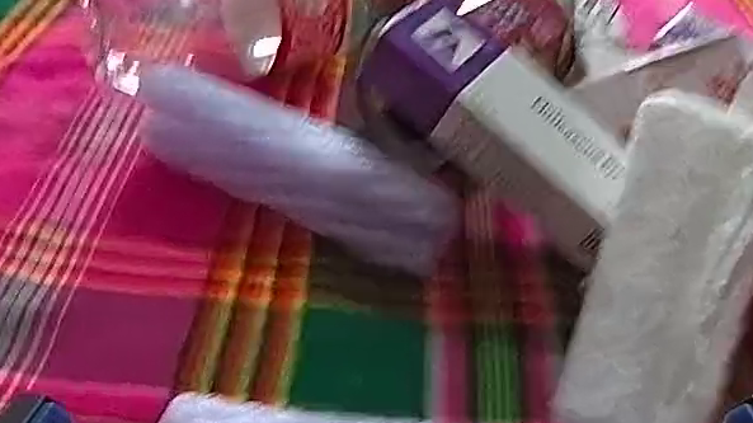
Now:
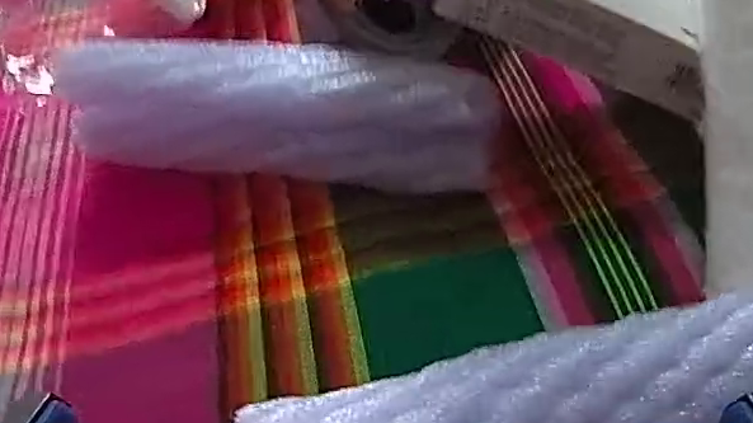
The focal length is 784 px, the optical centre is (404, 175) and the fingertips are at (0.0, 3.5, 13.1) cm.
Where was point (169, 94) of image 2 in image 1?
[221, 128]
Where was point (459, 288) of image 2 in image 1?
[377, 340]
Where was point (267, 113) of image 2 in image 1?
[288, 168]
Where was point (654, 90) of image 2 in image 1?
[568, 247]
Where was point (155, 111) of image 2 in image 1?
[206, 135]
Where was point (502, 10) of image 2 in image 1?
[475, 155]
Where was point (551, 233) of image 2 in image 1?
[460, 325]
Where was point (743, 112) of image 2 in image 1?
[616, 278]
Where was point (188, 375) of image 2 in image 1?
[164, 333]
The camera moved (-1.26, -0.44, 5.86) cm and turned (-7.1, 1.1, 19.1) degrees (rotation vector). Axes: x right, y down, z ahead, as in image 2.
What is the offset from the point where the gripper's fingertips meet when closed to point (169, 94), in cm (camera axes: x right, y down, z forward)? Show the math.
Match in image 1: (221, 128)
Lens distortion: too large to triangulate
Estimated depth ≈ 18.3 cm
Right of the camera ≈ -5.7 cm
Down from the camera ≈ -2.0 cm
Offset = (right, down, depth) - fingertips = (-5.7, -2.0, 18.3) - (0.0, 3.5, 13.1) = (-5.7, -5.5, 5.2) cm
Is that point where the fingertips would close? no
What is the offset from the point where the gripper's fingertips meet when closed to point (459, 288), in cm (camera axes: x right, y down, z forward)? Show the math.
Match in image 1: (377, 340)
Lens distortion: small
With the camera's turn undone = (377, 340) rotated by (7.1, -1.1, -19.1) degrees = (401, 245)
Shift in x = 401 - 459 = -58 px
Pixels from centre = 401 - 404 = -3 px
Depth = (focal length × move right - pixels from centre × move ahead) / shift = (784 × (-1.26) - (-3) × 5.86) / (-58) = (-987.84 - (-17.58)) / (-58) = -970.26 / (-58) = 16.7 cm
Right of the camera = (x - centre x) × depth / focal length = (459 - 404) × 16.7 / 784 = 1.2 cm
Down from the camera = (y - centre y) × depth / focal length = (288 - 175) × 16.7 / 784 = 2.4 cm
Offset = (right, down, depth) - fingertips = (1.2, 2.4, 16.7) - (0.0, 3.5, 13.1) = (1.2, -1.1, 3.6) cm
Is that point where the fingertips would close? no
